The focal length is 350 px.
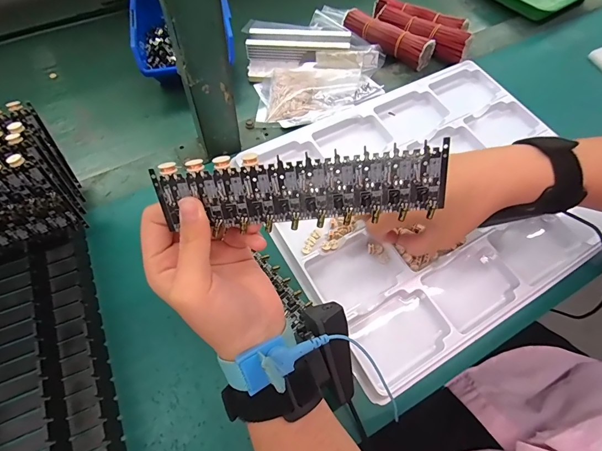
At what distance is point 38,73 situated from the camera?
0.47 m

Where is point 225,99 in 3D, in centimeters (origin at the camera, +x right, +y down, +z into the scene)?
(-7.3, -12.1, 33.4)

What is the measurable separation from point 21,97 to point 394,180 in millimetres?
492

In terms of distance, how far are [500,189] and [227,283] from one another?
0.22 meters

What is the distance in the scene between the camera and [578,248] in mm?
355

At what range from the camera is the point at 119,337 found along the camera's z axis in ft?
0.99

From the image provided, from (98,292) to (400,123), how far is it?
14.83 inches

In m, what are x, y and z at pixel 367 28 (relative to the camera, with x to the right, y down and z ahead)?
(0.095, -0.281, 0.496)

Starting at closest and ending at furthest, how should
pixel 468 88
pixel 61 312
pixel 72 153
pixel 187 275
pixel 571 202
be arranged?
pixel 187 275
pixel 571 202
pixel 61 312
pixel 72 153
pixel 468 88

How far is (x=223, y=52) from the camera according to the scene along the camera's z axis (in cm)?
29.3

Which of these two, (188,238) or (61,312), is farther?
(61,312)

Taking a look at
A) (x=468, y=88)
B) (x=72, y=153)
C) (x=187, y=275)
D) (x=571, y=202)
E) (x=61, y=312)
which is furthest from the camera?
(x=468, y=88)

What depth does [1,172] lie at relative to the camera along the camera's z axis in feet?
0.84

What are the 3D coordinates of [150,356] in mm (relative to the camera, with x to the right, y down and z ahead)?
(-129, 112, 297)

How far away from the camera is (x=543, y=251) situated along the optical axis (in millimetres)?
358

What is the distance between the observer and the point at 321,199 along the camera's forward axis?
20.1 centimetres

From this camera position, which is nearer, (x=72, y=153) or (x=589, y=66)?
(x=72, y=153)

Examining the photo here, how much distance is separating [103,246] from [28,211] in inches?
2.77

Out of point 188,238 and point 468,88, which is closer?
point 188,238

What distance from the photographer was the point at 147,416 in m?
0.28

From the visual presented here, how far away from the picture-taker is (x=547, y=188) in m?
0.26

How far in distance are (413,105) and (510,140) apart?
0.13 m

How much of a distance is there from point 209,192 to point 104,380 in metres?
0.20
